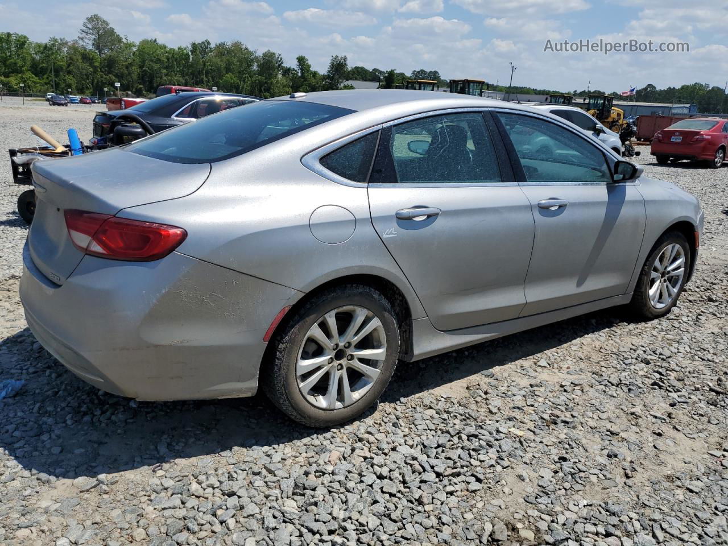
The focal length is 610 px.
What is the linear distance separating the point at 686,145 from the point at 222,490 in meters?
20.1

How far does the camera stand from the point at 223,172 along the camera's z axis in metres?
2.78

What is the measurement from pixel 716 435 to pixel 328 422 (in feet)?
7.05

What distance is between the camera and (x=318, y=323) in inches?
117

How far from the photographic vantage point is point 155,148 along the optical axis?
3309 millimetres

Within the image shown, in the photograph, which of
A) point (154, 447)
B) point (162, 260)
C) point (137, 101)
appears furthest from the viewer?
point (137, 101)

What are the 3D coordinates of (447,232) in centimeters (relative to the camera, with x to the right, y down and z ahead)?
(45, -22, 329)

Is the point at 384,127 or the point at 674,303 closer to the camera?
the point at 384,127

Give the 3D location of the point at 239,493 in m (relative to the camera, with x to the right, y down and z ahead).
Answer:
(-0.54, 0.97, 2.68)

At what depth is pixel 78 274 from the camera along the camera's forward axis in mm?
2602

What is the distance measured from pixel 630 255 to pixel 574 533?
8.16 feet

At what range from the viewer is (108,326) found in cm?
252

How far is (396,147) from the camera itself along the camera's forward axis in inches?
128

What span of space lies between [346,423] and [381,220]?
112cm

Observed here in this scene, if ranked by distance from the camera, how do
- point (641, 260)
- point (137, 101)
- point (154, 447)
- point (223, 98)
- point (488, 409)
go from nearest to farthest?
1. point (154, 447)
2. point (488, 409)
3. point (641, 260)
4. point (223, 98)
5. point (137, 101)

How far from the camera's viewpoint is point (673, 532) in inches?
103

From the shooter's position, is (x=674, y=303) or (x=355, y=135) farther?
(x=674, y=303)

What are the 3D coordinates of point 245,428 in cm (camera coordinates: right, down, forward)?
(-61, 81, 317)

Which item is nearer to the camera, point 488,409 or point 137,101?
point 488,409

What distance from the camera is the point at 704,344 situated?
182 inches

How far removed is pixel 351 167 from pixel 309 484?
1527mm

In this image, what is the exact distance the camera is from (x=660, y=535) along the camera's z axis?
2.58 meters

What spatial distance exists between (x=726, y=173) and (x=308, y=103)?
18.1 meters
